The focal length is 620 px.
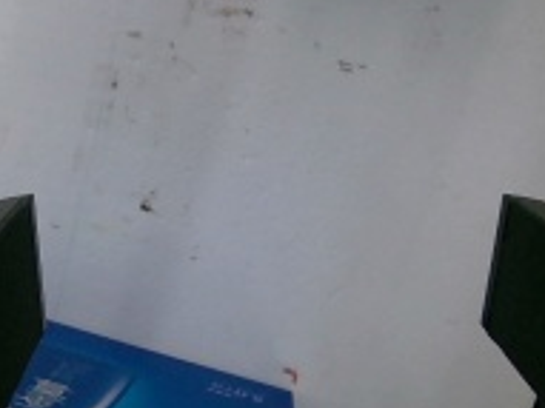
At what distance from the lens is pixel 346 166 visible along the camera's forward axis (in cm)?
37.5

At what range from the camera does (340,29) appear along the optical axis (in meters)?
0.370

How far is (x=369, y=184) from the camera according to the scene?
1.235 feet

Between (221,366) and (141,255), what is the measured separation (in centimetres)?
8.5

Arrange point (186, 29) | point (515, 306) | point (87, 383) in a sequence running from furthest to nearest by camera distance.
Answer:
point (186, 29), point (87, 383), point (515, 306)

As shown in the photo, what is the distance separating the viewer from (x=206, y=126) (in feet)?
1.218

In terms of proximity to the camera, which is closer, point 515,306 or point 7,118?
point 515,306

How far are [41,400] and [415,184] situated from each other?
0.239m

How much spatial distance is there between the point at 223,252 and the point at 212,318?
42mm

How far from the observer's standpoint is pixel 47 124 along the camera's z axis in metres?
0.369

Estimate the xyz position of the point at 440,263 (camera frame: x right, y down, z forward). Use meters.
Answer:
(0.099, 0.036, 0.381)

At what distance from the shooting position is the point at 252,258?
0.377 m

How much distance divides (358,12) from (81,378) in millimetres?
256

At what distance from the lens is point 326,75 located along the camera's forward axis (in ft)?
1.218

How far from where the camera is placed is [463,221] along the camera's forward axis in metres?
0.380

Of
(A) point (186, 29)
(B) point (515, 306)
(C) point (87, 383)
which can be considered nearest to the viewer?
(B) point (515, 306)

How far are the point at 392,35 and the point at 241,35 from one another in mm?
88

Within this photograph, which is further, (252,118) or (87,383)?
(252,118)

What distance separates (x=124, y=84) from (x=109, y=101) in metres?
0.013

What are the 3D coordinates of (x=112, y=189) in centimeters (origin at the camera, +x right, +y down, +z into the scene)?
(-9.8, -0.9, 37.2)

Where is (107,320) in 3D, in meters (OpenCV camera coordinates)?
(-0.104, 0.073, 0.378)

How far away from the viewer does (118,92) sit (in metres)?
0.368
